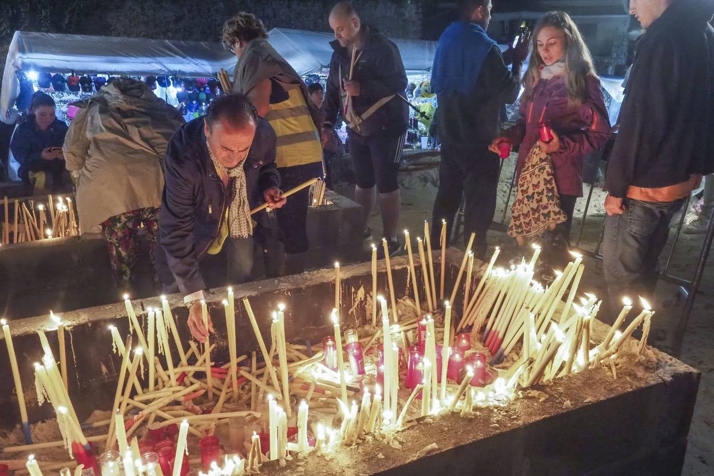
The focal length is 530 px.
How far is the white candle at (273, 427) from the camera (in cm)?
167.5
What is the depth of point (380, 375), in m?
2.625
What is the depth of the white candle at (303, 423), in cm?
177.8
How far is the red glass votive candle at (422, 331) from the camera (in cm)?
295.3
